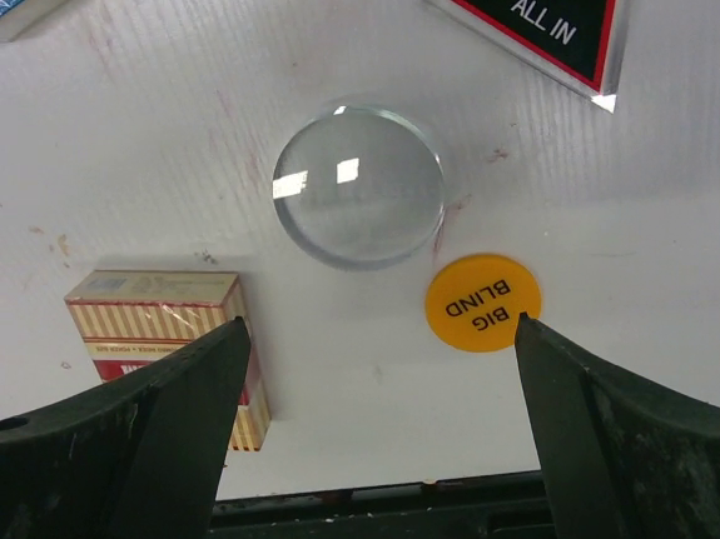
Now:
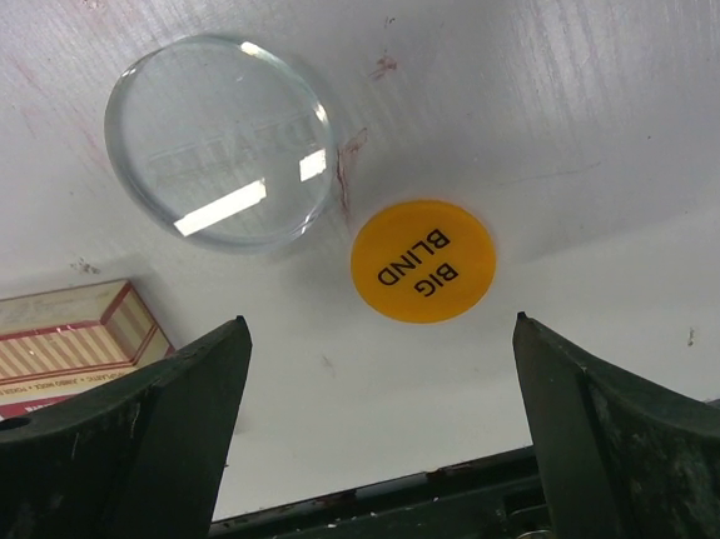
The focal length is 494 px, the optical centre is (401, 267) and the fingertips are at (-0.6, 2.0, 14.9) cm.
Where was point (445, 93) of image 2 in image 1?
[536, 181]
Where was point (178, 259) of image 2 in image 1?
[287, 264]
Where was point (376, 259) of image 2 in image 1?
[449, 294]
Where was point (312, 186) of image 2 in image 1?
[417, 230]
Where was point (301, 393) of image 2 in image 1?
[346, 394]
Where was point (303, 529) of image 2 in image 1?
[302, 520]
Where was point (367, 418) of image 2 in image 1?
[393, 425]
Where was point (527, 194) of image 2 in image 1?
[577, 266]
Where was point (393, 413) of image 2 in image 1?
[416, 424]
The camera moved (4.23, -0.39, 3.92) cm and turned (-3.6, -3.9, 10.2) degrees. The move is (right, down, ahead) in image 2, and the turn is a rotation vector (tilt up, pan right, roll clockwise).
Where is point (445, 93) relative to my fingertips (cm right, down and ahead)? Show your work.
In image 1: (536, 181)
Lens distortion: small
Without the rotation = (536, 181) rotated by (3.6, 3.9, -10.2) degrees = (554, 120)
Disparity in x = 554 − 445 = 109 px
Pixels from centre = 554 − 401 = 153 px
Depth = (focal length × move right − pixels from centre × move ahead) / disparity = (494 × 4.23 − 153 × 3.92) / 109 = (2089.62 − 599.76) / 109 = 1489.86 / 109 = 13.7 cm
Right of the camera = (x − centre x) × depth / focal length = (445 − 401) × 13.7 / 494 = 1.2 cm
Down from the camera = (y − centre y) × depth / focal length = (93 − 267) × 13.7 / 494 = -4.8 cm
Offset = (right, down, depth) − fingertips = (1.2, -4.8, 13.7) − (-0.6, 2.0, 14.9) = (1.8, -6.8, -1.2) cm
Would closing now pinch that exact spot? no
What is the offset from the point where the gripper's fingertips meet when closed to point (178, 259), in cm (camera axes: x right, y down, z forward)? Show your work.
In image 1: (287, 264)
Lens distortion: small
Without the rotation = (287, 264) rotated by (3.6, 3.9, -10.2) degrees = (320, 250)
Disparity in x = 320 − 178 = 142 px
Pixels from centre = 320 − 401 = -81 px
Depth = (focal length × move right − pixels from centre × move ahead) / disparity = (494 × 4.23 − (-81) × 3.92) / 142 = (2089.62 − (-317.52)) / 142 = 2407.14 / 142 = 17.0 cm
Right of the camera = (x − centre x) × depth / focal length = (178 − 401) × 17.0 / 494 = -7.7 cm
Down from the camera = (y − centre y) × depth / focal length = (259 − 267) × 17.0 / 494 = -0.3 cm
Offset = (right, down, depth) − fingertips = (-7.7, -0.3, 17.0) − (-0.6, 2.0, 14.9) = (-7.1, -2.3, 2.1) cm
Would closing now pinch that exact spot? no
